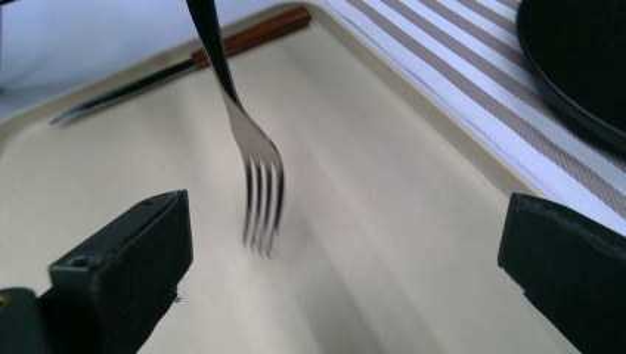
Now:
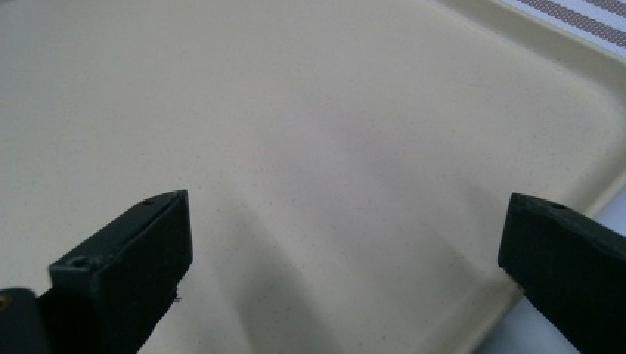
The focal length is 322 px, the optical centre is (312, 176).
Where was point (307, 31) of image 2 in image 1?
[404, 277]
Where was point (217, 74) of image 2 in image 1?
[294, 326]
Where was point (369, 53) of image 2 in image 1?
[482, 339]
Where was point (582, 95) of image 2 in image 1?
out of view
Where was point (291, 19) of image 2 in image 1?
[384, 250]
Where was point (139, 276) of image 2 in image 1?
on the gripper
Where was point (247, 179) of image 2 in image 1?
out of view
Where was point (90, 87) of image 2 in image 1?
hidden
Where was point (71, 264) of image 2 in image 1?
on the gripper
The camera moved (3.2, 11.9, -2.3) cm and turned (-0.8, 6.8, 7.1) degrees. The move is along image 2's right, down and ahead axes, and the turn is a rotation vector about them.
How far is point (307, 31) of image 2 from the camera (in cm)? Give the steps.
In image 1: (404, 277)
Lens distortion: small
Corrected for the turn = (404, 277) rotated by (0.8, -6.8, -7.1) degrees = (375, 260)
Disparity in y = 260 - 31 = 229 px
Pixels from centre = 260 - 176 = 84 px
Depth = (focal length * move down - pixels from centre * move ahead) / disparity = (322 * 11.9 - 84 * (-2.3)) / 229 = (3831.8 - (-193.2)) / 229 = 4025 / 229 = 17.6 cm
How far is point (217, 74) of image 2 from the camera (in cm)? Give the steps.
In image 1: (294, 326)
Lens distortion: small
Corrected for the turn = (294, 326) rotated by (0.8, -6.8, -7.1) degrees = (274, 326)
Disparity in y = 326 - 74 = 252 px
Pixels from centre = 326 - 176 = 150 px
Depth = (focal length * move down - pixels from centre * move ahead) / disparity = (322 * 11.9 - 150 * (-2.3)) / 252 = (3831.8 - (-345)) / 252 = 4176.8 / 252 = 16.6 cm
